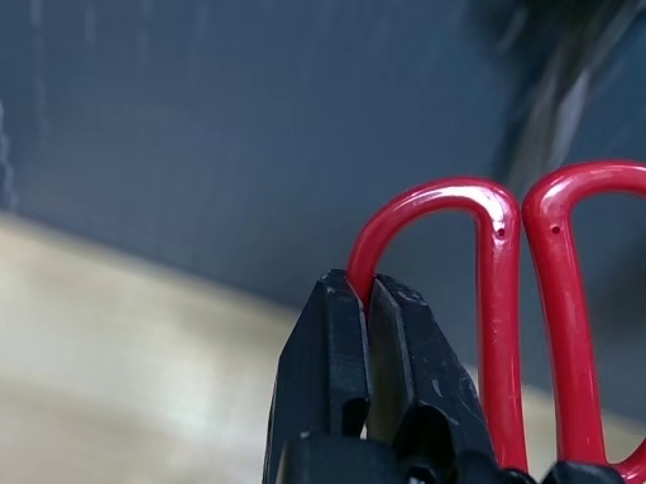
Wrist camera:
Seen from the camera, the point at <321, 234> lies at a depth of 283 millimeters.
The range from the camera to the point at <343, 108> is 226 millimeters.
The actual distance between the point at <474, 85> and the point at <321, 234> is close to 114 millimeters.
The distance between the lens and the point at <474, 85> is 212 millimeters.
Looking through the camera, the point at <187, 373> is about 306 millimeters away.
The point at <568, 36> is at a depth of 194 millimeters.
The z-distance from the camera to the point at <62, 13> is 203 millimeters.
